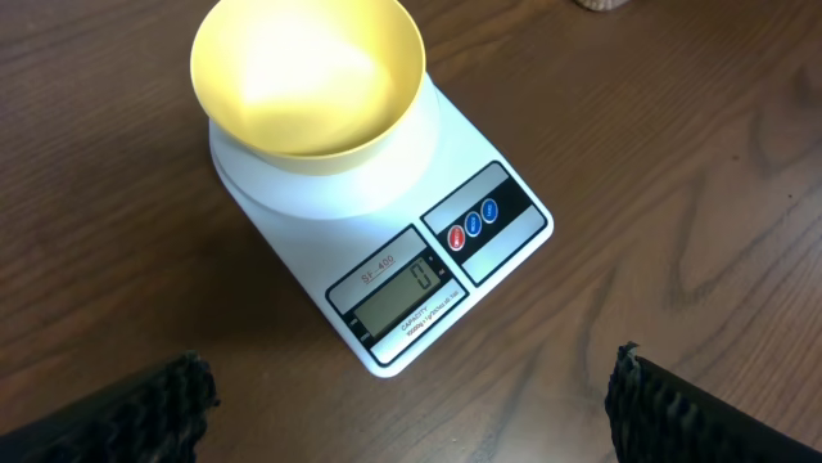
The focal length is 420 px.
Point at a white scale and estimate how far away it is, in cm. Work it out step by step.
Location: (403, 233)
Edges: (285, 264), (463, 115)
Span in the image = √((463 − 285)² + (264 − 115)²) = 232 px
True span ≈ 15.1 cm
Distance = focal length × true span ÷ span in the image = 420 × 15.1 ÷ 232 = 27.3 cm
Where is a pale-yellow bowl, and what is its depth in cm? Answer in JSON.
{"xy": [310, 64], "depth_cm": 26.2}
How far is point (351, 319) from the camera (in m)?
0.24
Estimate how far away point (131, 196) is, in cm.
26.7
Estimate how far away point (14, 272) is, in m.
0.25
